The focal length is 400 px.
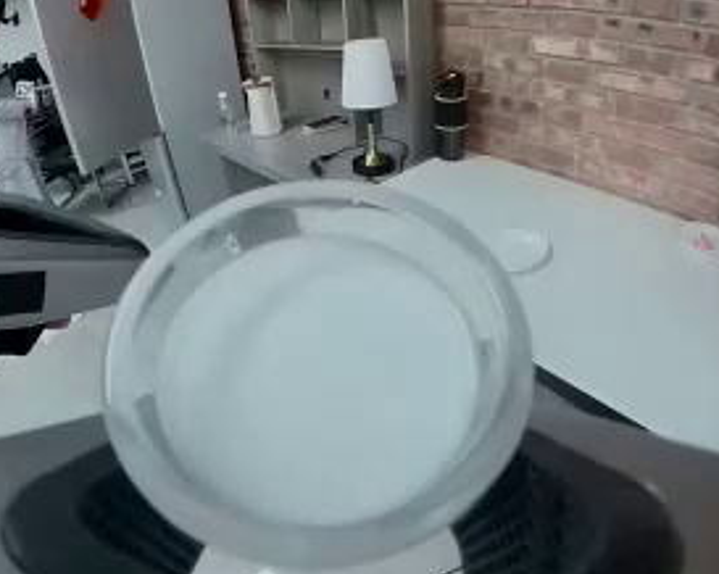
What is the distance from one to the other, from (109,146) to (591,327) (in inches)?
69.97

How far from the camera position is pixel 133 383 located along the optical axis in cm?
6.3

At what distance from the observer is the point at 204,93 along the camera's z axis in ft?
5.695

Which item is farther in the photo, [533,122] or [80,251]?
[533,122]

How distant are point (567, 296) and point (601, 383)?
18.0 centimetres

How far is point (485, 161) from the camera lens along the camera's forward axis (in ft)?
3.579

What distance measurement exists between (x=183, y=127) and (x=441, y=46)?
52.96 inches

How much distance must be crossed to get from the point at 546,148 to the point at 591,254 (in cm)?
38.4

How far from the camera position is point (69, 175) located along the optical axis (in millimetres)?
2469

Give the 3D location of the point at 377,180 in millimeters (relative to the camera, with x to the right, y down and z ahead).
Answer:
(54, -296, 1085)

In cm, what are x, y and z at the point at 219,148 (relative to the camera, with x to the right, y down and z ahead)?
(-54.1, -52.4, 141.3)

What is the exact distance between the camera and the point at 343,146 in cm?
128.7

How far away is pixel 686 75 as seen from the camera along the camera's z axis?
64.0 centimetres

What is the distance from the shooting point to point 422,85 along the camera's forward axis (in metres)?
1.070

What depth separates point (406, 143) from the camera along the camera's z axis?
1268 millimetres

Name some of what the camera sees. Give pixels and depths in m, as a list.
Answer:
- cup (314, 375): 0.066 m

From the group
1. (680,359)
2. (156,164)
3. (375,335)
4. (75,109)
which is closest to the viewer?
(375,335)

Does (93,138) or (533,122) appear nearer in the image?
(533,122)
